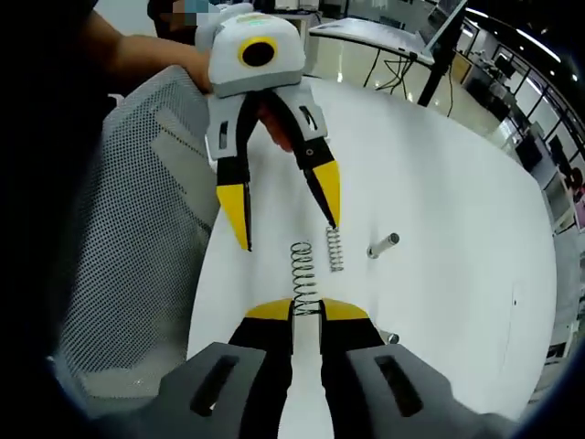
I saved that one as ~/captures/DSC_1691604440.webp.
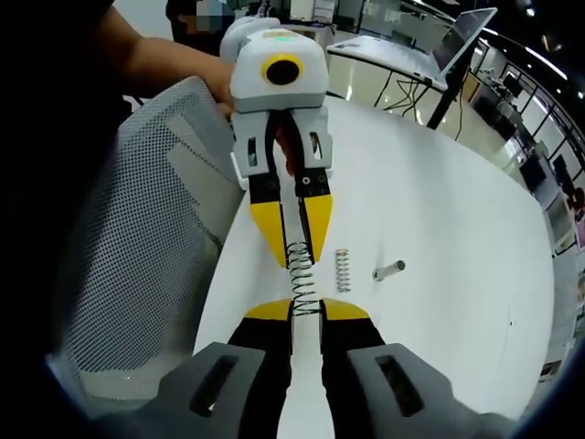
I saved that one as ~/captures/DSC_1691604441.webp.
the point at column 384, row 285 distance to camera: 21.6 centimetres
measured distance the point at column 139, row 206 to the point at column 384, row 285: 29.3 centimetres
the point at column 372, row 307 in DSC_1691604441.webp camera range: 20.3 centimetres
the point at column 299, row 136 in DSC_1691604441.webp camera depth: 14.5 centimetres
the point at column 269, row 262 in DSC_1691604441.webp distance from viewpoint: 22.7 centimetres
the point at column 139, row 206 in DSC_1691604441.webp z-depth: 14.4 centimetres
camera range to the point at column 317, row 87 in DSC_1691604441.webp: 12.0 centimetres
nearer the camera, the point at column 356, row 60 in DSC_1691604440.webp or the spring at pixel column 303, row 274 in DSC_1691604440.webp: The spring at pixel column 303, row 274 in DSC_1691604440.webp
